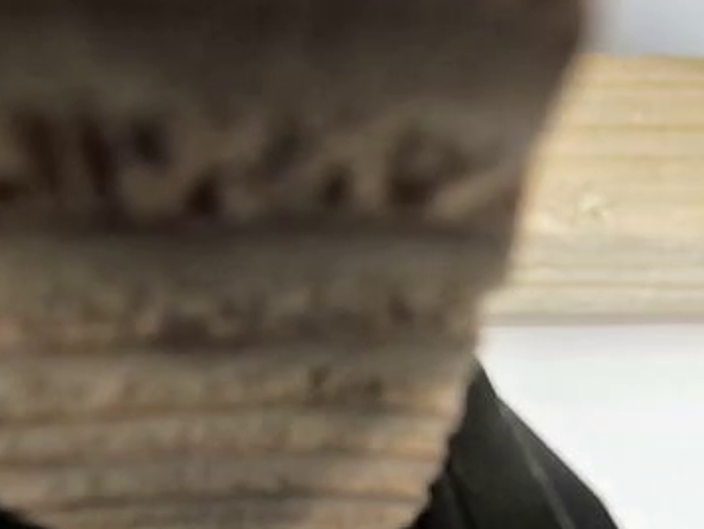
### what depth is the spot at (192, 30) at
3.4 cm

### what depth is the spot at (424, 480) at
6.2 cm

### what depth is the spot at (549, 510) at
6.2 cm

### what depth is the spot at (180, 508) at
5.8 cm

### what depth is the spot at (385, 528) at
6.5 cm

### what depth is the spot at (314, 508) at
6.0 cm

